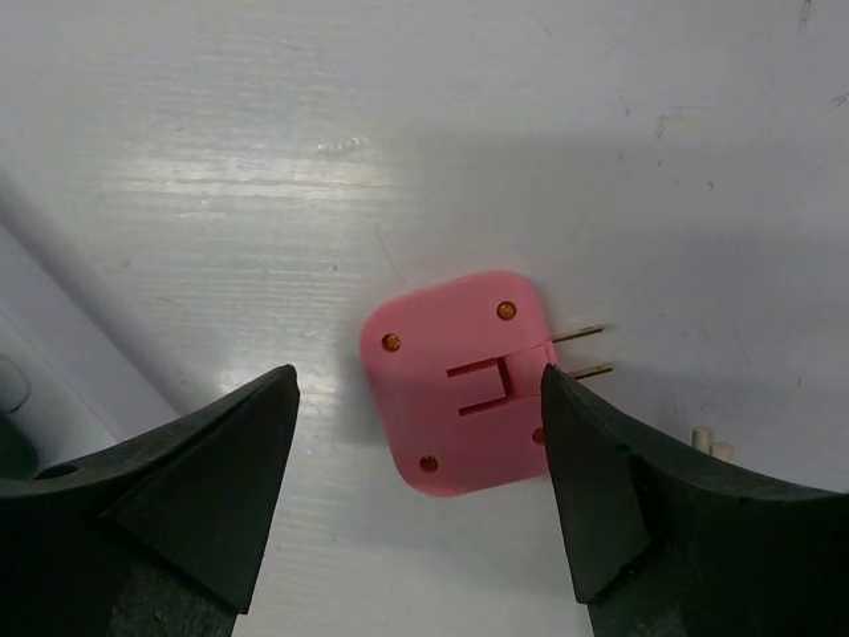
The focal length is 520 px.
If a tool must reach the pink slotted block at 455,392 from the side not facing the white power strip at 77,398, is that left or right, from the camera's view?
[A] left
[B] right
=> B
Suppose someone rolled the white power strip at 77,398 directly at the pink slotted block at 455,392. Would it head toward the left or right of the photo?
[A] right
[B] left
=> A
